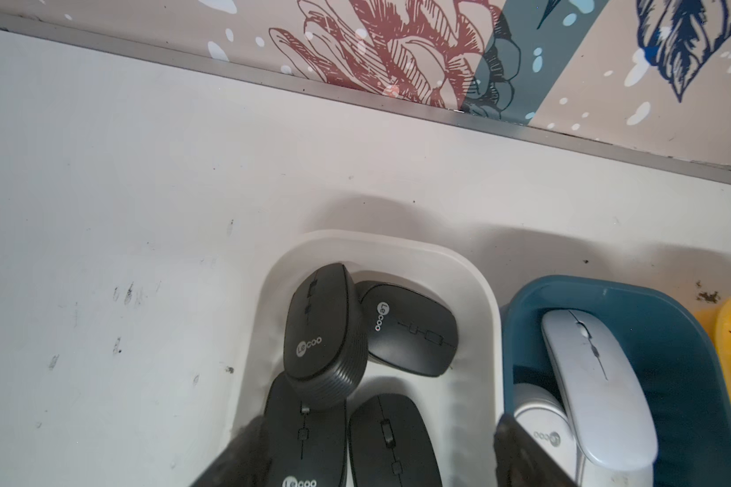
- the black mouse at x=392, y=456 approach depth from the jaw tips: 6.2 centimetres
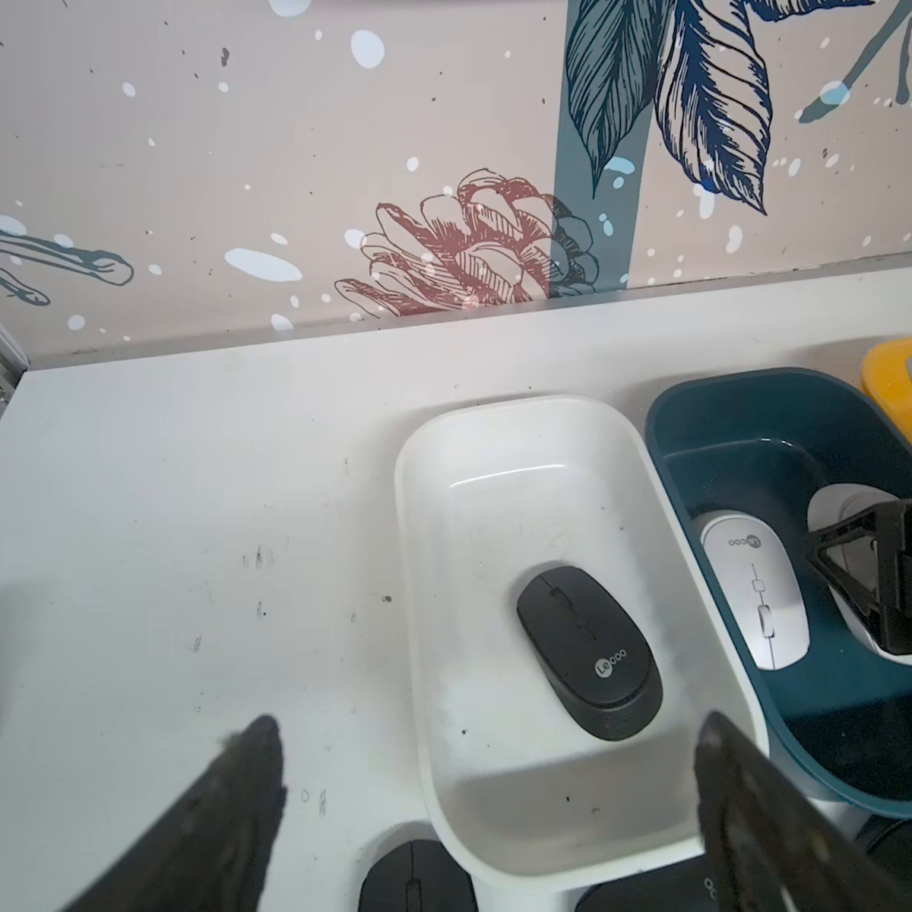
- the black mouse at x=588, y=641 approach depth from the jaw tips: 15.4 centimetres
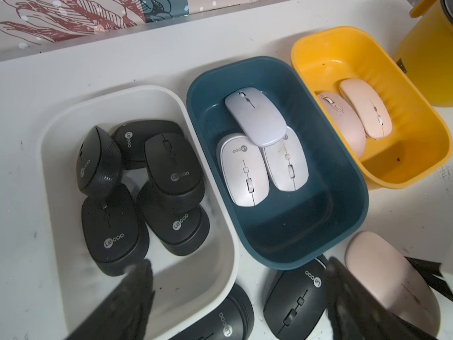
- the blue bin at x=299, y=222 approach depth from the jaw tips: 16.1 centimetres
